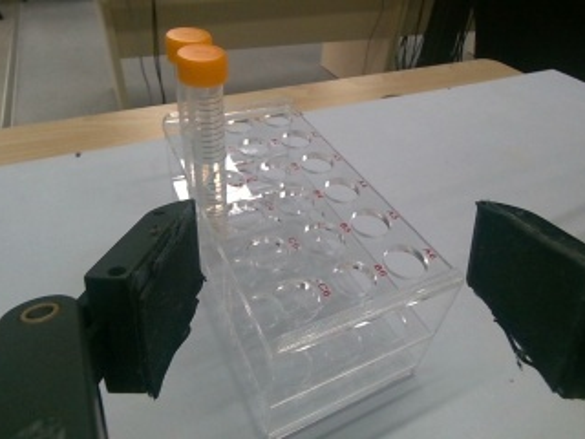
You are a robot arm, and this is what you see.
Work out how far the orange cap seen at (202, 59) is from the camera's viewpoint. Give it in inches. 6.3 inches
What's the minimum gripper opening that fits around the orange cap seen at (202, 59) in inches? 0.8 inches
